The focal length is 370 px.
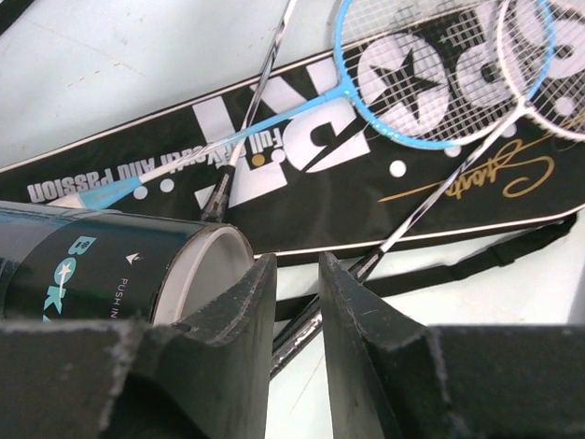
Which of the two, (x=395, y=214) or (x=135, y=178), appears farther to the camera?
(x=395, y=214)

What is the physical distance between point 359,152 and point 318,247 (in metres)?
0.100

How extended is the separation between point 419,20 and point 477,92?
9.4cm

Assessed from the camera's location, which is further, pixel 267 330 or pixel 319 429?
pixel 319 429

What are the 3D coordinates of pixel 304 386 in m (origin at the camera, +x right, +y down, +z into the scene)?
(0.012, 0.158, 0.344)

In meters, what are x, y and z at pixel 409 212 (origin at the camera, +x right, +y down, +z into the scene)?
(0.114, -0.007, 0.354)

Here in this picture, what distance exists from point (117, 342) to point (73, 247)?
4.78 inches

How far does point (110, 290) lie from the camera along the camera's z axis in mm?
123

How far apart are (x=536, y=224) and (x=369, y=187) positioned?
0.176m

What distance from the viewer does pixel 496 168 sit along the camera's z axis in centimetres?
36.5

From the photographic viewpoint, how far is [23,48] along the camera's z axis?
34.1cm

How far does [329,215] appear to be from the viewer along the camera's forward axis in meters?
0.347

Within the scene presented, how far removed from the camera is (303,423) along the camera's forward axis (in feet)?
1.119

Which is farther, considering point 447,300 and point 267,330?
point 447,300

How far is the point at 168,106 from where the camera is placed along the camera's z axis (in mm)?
340

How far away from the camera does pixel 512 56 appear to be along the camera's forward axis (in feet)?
1.223

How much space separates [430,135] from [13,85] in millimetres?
398

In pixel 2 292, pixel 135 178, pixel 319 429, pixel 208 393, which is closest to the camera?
pixel 208 393

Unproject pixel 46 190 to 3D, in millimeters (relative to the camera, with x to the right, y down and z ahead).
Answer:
(-214, -26, 317)

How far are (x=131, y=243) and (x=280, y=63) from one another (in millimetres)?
280

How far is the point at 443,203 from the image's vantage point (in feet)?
1.166

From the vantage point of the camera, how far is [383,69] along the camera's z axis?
0.361 metres

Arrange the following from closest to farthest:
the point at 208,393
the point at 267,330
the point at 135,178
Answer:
the point at 208,393
the point at 267,330
the point at 135,178
